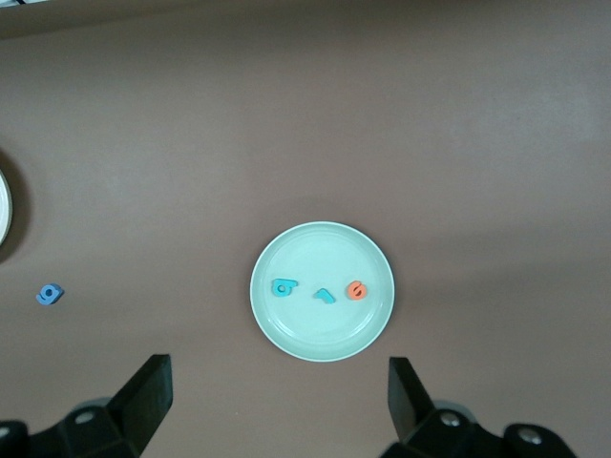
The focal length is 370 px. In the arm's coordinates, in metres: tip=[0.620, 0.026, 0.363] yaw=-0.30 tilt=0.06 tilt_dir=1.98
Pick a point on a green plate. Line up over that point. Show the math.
Green plate: pixel (322, 250)
Where the gripper would land: (307, 254)
Offset right in the image ~ 0.020 m
Offset up in the image ~ 0.005 m
Image right, in the arm's axes = (cos(yaw), sin(yaw)) = (cos(-0.30), sin(-0.30)) = (0.955, -0.296)
Image up, in the arm's axes = (-sin(yaw), cos(yaw)) = (0.296, 0.955)
Move = offset right * image right + offset up * image up = 0.020 * (0.955, -0.296) + 0.005 * (0.296, 0.955) = (0.021, -0.001) m
New position = tip + move = (0.620, 0.026) + (0.021, -0.001) = (0.641, 0.025) m
Length of the move = sqrt(0.021**2 + (-0.001)**2) = 0.021 m
Lined up before moving (within 0.02 m)? 0.021 >= 0.02, so no
